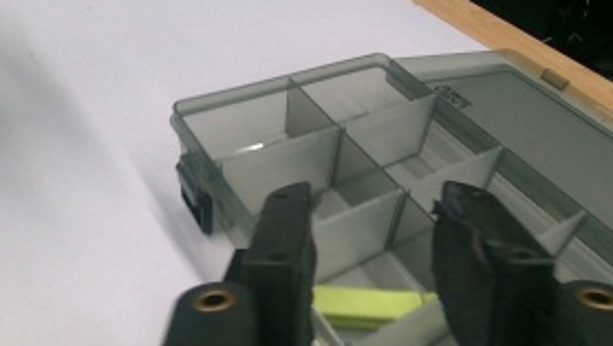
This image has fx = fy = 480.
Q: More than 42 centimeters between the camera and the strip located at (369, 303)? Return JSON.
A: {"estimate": false}
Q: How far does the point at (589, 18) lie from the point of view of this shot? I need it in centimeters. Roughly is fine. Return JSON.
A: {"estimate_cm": 163}
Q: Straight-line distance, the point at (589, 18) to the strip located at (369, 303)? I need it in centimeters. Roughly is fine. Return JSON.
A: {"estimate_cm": 183}
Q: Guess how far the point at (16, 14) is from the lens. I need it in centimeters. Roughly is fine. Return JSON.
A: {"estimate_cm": 37}
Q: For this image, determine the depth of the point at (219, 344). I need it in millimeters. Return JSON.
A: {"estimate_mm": 61}
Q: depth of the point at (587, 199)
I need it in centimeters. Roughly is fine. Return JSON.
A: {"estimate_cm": 26}
